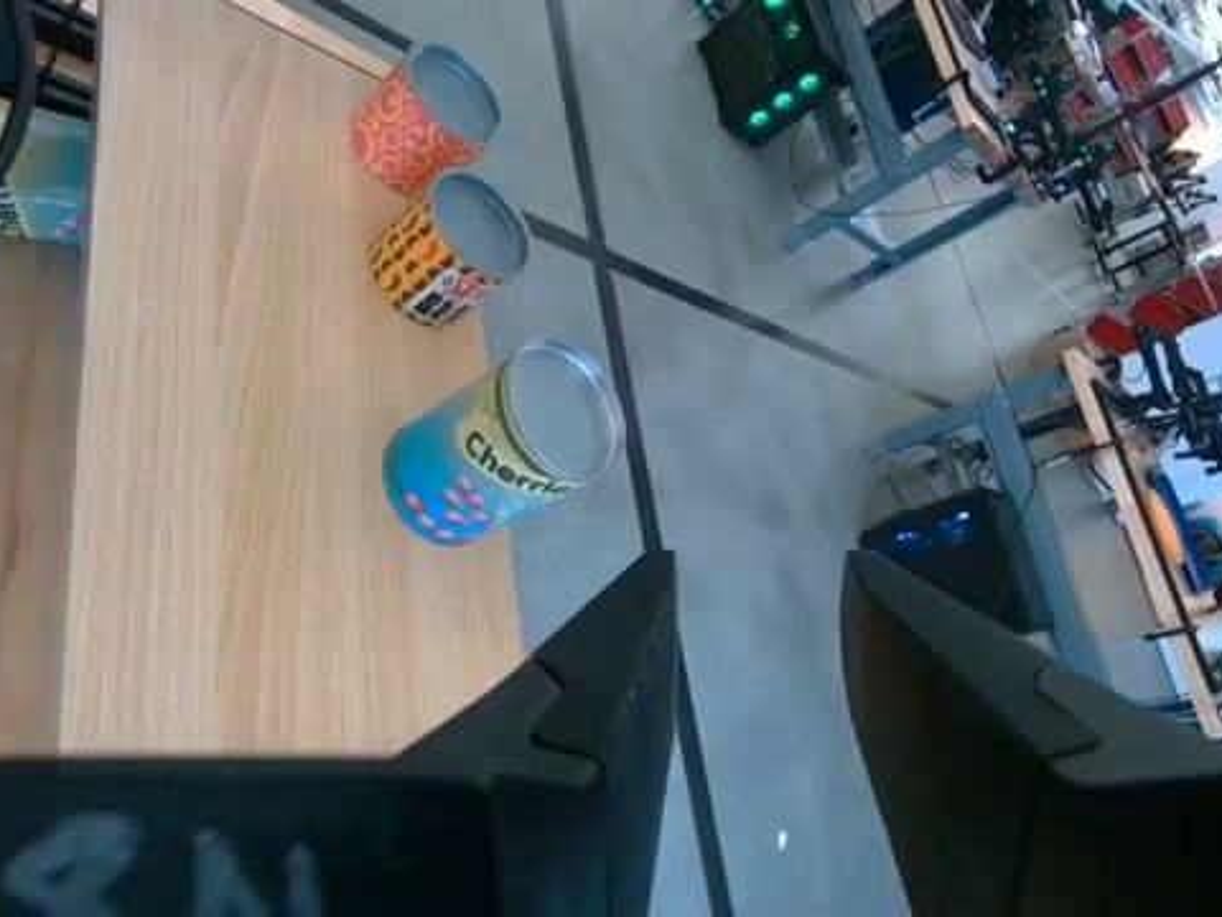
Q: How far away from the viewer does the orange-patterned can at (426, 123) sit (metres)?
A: Measured from the camera, the orange-patterned can at (426, 123) is 0.427 m away.
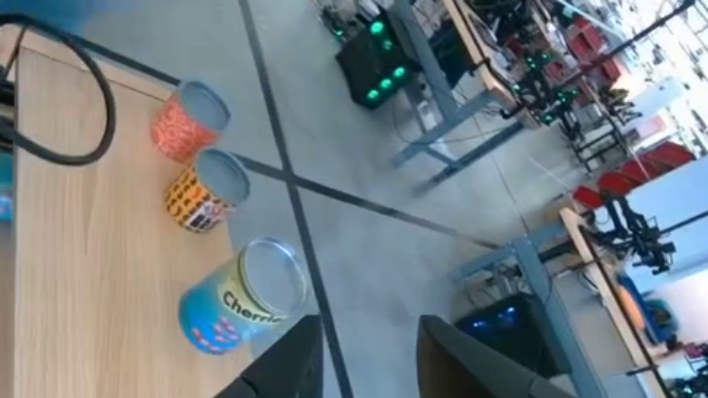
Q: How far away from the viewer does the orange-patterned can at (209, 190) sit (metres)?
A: Measured from the camera, the orange-patterned can at (209, 190) is 0.420 m away.
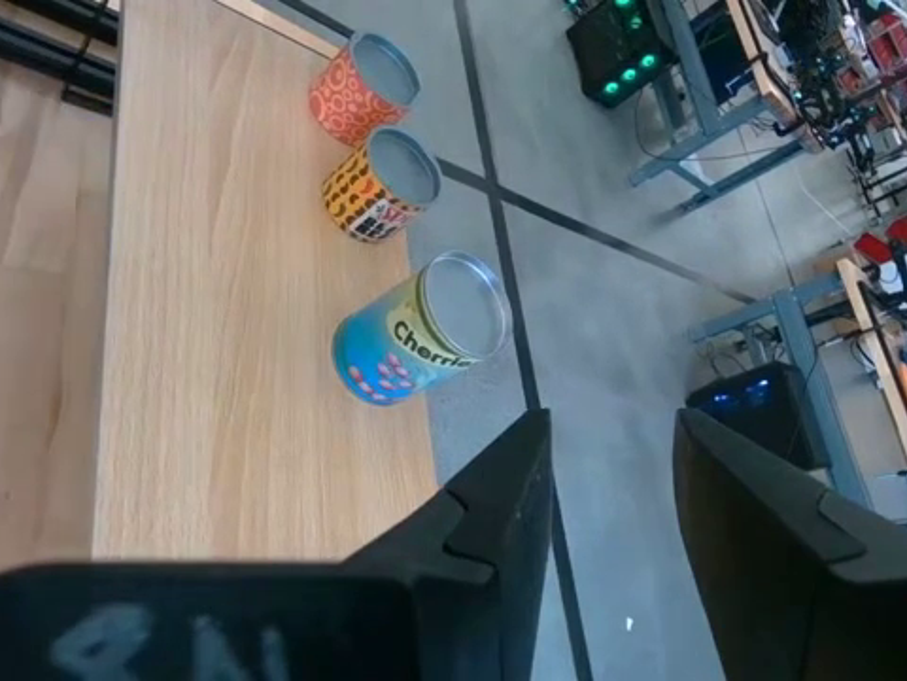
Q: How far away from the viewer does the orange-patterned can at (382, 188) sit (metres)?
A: Measured from the camera, the orange-patterned can at (382, 188) is 0.402 m away.
